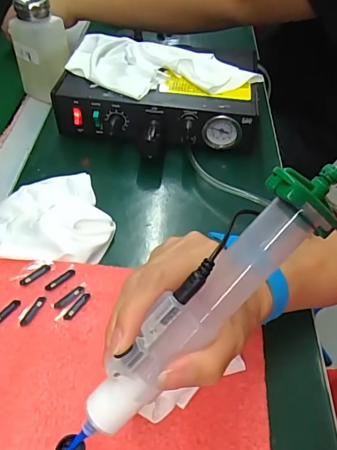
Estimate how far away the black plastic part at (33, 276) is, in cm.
34.6
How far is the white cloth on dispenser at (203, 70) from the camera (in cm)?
49.4
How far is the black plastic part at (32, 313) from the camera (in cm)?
32.4
